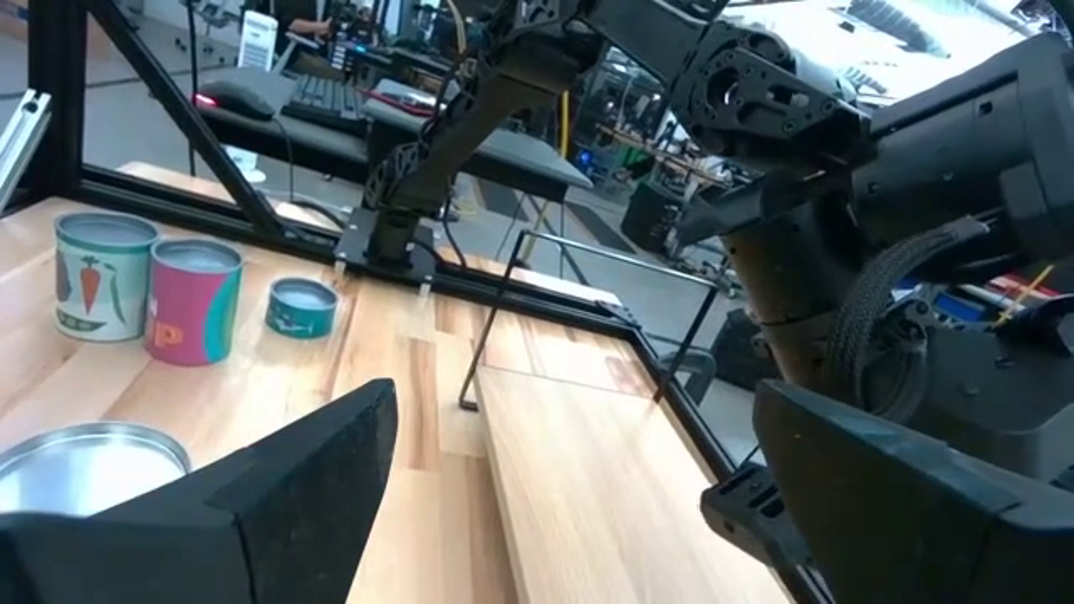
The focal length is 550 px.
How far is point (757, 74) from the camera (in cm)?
24.0
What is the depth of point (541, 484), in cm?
38.9
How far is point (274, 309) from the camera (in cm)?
51.9
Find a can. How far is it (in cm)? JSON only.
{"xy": [106, 242], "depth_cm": 39.6}
